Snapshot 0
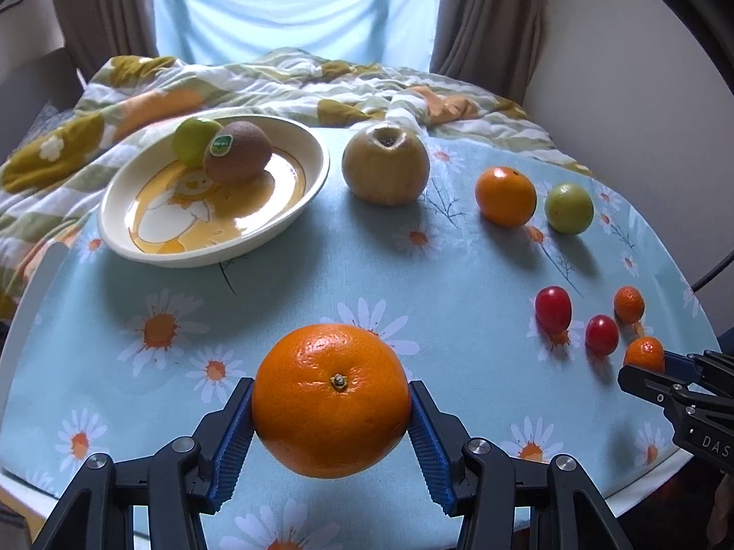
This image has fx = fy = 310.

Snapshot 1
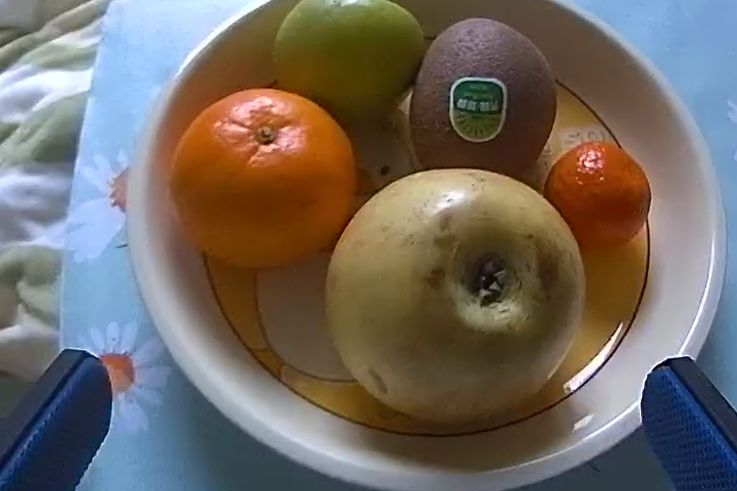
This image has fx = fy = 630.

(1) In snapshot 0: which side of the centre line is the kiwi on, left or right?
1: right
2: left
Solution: 2
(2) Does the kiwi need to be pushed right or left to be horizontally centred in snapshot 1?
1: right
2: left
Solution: 2
